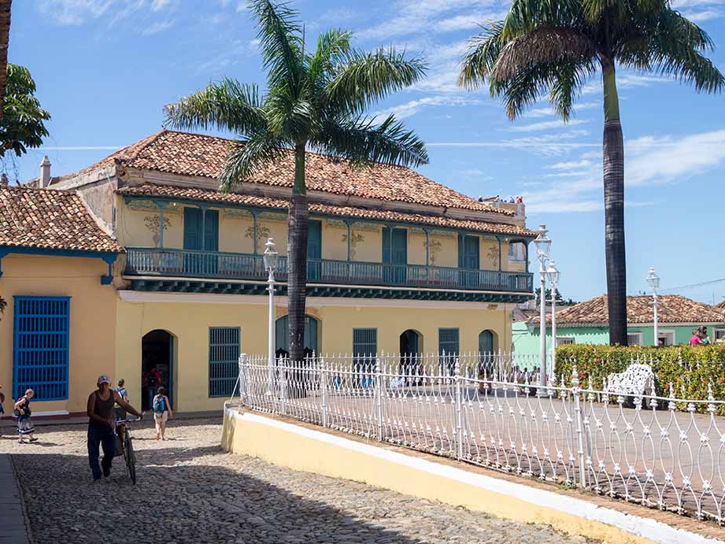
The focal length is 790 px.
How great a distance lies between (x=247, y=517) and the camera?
27.8 feet

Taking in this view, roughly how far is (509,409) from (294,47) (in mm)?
11049

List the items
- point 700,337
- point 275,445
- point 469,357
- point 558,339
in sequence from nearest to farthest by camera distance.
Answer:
point 275,445, point 700,337, point 469,357, point 558,339

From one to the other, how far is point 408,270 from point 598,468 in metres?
19.2

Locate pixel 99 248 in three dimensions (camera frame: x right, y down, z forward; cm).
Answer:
(-672, -60, 2028)

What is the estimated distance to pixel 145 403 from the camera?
22264mm

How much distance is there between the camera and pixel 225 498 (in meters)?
9.79

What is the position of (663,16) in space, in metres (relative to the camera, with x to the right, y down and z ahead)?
(6.61, -5.59, 17.46)

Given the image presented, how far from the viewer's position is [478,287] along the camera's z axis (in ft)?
92.6

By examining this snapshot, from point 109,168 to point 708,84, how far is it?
595 inches

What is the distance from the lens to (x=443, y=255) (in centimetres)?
2816

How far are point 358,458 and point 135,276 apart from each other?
489 inches

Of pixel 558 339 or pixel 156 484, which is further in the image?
pixel 558 339

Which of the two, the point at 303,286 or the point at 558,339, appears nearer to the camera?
the point at 303,286

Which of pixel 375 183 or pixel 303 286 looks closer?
pixel 303 286

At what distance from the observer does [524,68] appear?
18145mm

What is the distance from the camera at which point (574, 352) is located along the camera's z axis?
57.3 feet

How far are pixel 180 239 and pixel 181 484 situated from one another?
12295mm

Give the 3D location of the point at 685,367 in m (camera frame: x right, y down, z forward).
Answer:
(6.01, 1.77, 14.84)

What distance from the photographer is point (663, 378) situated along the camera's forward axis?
15227 mm

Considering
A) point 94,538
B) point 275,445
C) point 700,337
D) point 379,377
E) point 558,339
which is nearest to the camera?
point 94,538

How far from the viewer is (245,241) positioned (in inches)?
932

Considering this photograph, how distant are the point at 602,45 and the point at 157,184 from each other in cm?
1212
